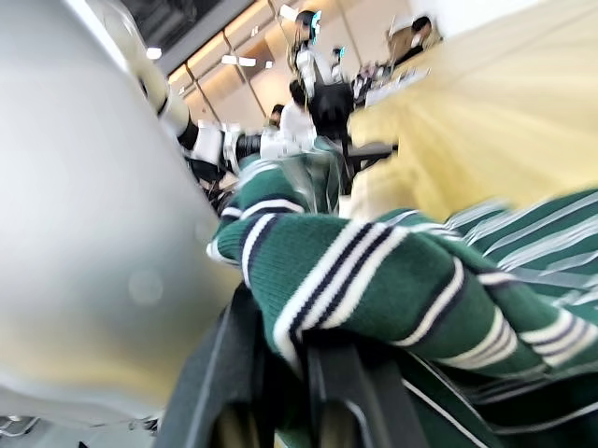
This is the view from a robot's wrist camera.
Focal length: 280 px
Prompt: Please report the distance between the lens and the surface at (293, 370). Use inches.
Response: It's 2.5in away.

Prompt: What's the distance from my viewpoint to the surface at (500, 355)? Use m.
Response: 0.062m, roughly.

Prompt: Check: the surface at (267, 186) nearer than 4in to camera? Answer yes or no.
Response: yes

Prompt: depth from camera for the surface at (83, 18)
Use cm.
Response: The camera is 15.1cm from the surface at (83, 18).

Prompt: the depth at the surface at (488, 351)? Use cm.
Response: Close to 6.1cm.

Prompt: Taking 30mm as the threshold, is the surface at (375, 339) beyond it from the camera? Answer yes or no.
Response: yes

